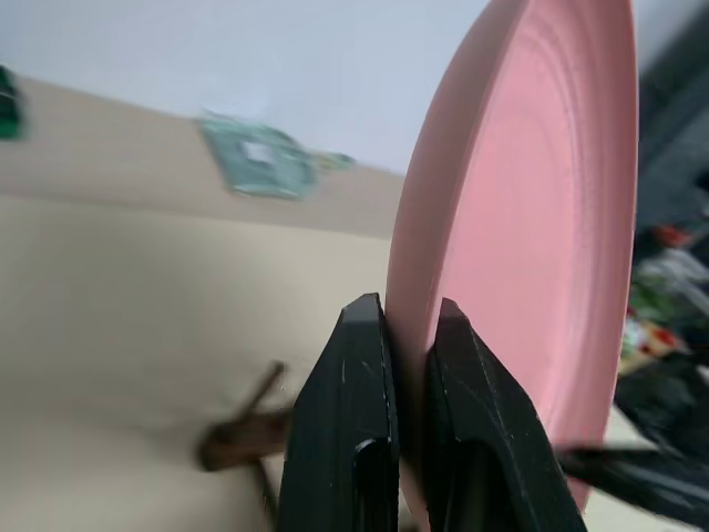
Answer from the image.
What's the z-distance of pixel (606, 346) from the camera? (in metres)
Approximately 0.216 meters.

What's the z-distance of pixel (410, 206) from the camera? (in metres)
Approximately 0.076 meters.

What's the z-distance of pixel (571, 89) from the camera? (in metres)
Approximately 0.167 meters.

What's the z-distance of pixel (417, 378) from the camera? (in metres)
Approximately 0.071 meters.

